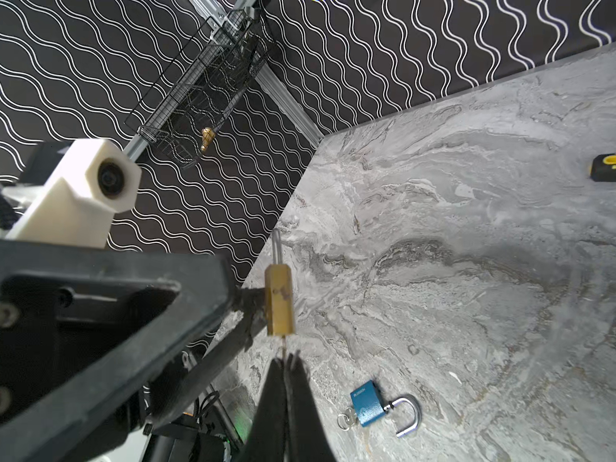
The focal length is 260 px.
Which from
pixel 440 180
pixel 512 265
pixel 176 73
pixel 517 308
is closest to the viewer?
pixel 517 308

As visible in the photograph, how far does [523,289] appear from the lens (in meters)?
0.31

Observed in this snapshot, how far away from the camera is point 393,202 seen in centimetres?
49.6

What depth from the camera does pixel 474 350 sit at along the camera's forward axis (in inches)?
12.01

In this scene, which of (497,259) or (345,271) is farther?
(345,271)

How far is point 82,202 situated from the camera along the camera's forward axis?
0.12 metres

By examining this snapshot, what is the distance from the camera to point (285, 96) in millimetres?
796

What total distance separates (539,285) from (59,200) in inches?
16.21

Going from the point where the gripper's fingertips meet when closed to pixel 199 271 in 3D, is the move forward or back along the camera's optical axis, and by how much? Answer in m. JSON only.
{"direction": "back", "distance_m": 0.022}

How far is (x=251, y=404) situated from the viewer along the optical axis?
0.46 meters

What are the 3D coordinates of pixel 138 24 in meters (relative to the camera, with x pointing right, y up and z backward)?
(-0.391, 0.445, -0.549)

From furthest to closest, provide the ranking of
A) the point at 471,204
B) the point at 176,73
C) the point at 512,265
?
the point at 176,73 → the point at 471,204 → the point at 512,265

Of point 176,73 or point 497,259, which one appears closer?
point 497,259

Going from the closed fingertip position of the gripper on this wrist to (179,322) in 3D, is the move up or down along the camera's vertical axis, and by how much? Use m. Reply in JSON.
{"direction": "up", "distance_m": 0.025}

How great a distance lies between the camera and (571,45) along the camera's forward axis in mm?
437

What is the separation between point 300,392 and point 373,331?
343 millimetres

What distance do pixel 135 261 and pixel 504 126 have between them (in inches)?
20.83

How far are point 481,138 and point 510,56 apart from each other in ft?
0.55

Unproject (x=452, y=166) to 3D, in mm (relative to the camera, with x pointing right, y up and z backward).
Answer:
(238, 101, -454)

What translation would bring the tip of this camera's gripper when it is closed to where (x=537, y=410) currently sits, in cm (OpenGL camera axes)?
(21.3, -10.2, -16.0)

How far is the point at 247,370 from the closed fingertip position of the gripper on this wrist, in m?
0.48

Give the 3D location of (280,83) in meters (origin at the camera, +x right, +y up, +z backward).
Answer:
(-0.090, 0.423, -0.778)

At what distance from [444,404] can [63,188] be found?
1.228 feet

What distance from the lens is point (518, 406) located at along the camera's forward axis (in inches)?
10.37

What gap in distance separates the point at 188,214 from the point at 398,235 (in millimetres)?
509

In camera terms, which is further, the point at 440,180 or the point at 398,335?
the point at 440,180

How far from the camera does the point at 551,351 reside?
269 millimetres
